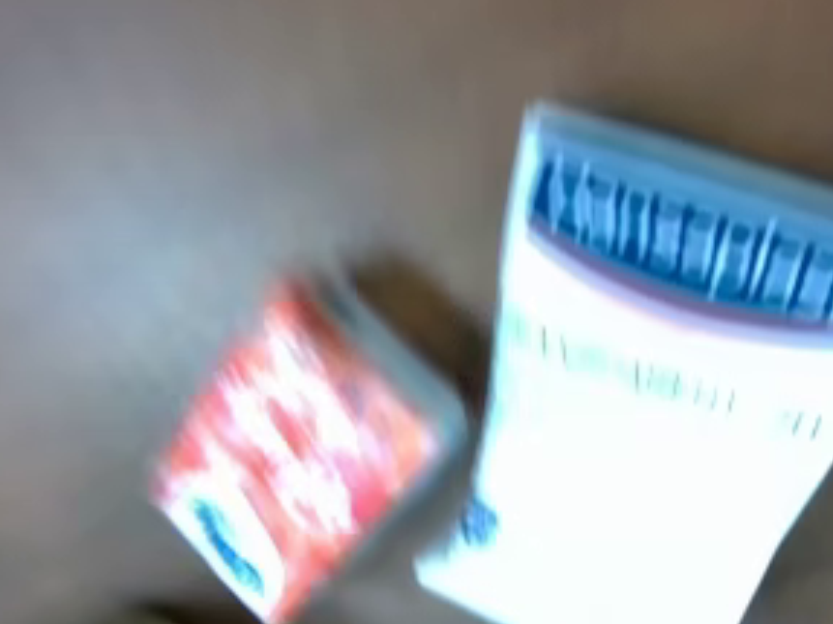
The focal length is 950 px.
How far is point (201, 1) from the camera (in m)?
0.23
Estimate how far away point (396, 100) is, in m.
0.22
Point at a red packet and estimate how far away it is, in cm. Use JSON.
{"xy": [326, 419], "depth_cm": 21.3}
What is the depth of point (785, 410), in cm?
18.4
